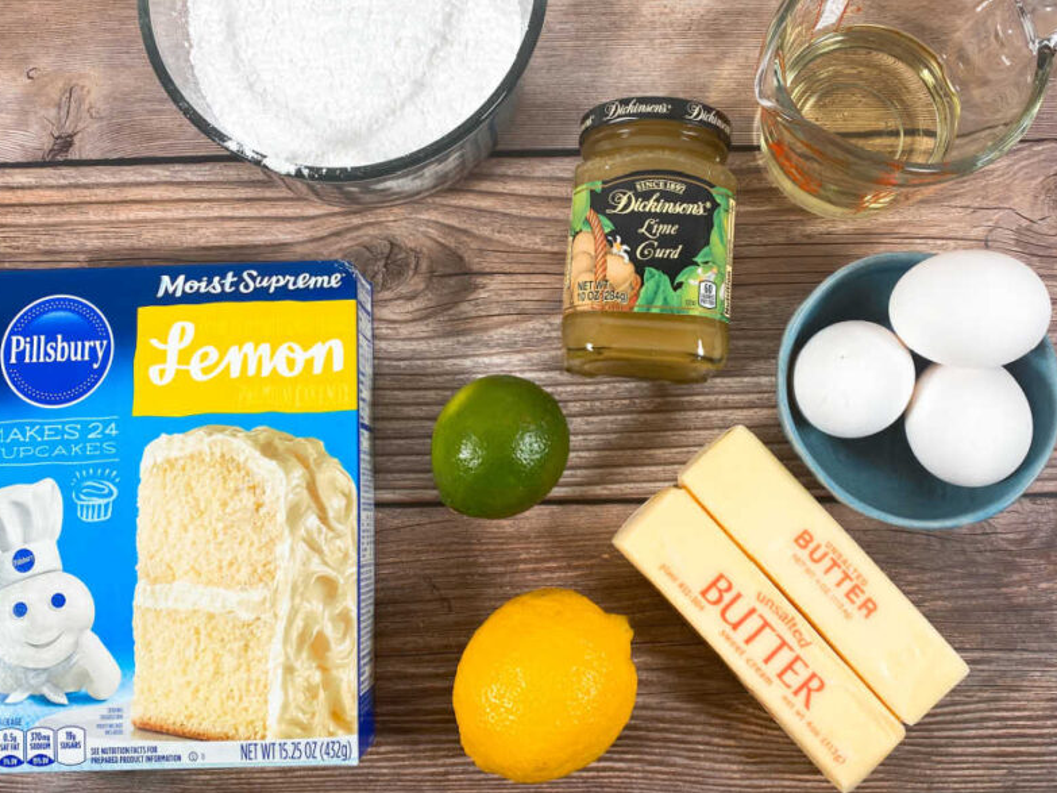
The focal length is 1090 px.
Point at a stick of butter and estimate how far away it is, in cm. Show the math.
Location: (759, 636)
Opposite edges: (643, 507), (875, 763)
Span in the image = sqrt((875 - 643)^2 + (763 - 507)^2) = 345 px
Actual span: about 12.2 cm
Distance = focal length * actual span / span in the image = 1090 * 12.2 / 345 = 38.5 cm
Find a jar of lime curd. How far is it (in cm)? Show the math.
Location: (648, 241)
Opposite edges: (640, 377), (659, 97)
Span in the image = sqrt((659 - 640)^2 + (377 - 97)^2) = 281 px
Actual span: about 10.0 cm
Distance = focal length * actual span / span in the image = 1090 * 10.0 / 281 = 38.8 cm
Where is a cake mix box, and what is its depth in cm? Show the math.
Location: (170, 520)
Opposite edges: (146, 765), (199, 268)
Span in the image = sqrt((199 - 146)^2 + (765 - 268)^2) = 500 px
Actual span: about 17.6 cm
Distance = focal length * actual span / span in the image = 1090 * 17.6 / 500 = 38.4 cm
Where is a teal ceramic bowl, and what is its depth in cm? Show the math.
Location: (887, 451)
Opposite edges: (799, 307), (995, 512)
Span in the image = sqrt((995 - 799)^2 + (512 - 307)^2) = 284 px
Actual span: about 10.5 cm
Distance = focal length * actual span / span in the image = 1090 * 10.5 / 284 = 40.3 cm
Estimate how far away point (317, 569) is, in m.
0.379
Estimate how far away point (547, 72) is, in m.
0.444
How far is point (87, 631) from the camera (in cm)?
38.0
